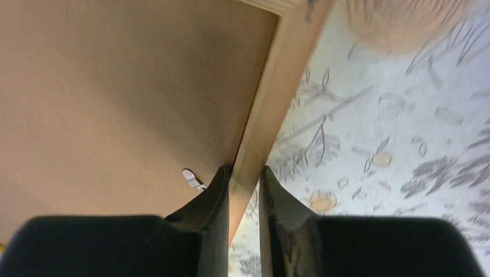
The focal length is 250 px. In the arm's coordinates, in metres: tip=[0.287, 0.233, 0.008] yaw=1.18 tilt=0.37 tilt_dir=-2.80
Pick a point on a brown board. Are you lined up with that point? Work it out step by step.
Brown board: pixel (130, 73)
Where the gripper would land: (246, 169)
Offset right in the image ~ -0.063 m
Offset up in the image ~ 0.055 m
Image right, in the arm's axes = (cos(yaw), sin(yaw)) = (cos(1.18), sin(1.18)) = (0.381, 0.925)
Image up, in the arm's axes = (-sin(yaw), cos(yaw)) = (-0.925, 0.381)
Move = offset right * image right + offset up * image up = -0.063 * (0.381, 0.925) + 0.055 * (-0.925, 0.381) = (-0.075, -0.037) m
Target = tip + move = (0.287, 0.233) + (-0.075, -0.037) = (0.212, 0.196) m
Length of the move = sqrt((-0.075)**2 + (-0.037)**2) = 0.084 m
Lined up (within 0.02 m)? 0.084 >= 0.02, so no
